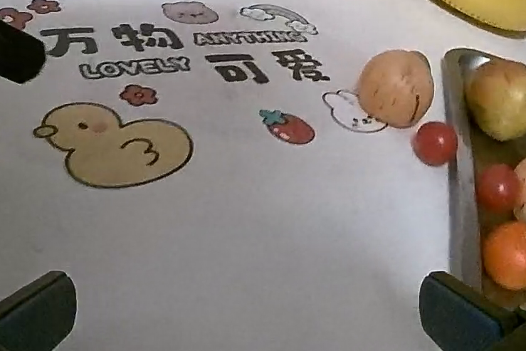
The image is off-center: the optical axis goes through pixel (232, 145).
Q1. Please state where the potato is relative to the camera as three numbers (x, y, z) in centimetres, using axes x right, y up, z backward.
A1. 8.4, 3.3, -28.8

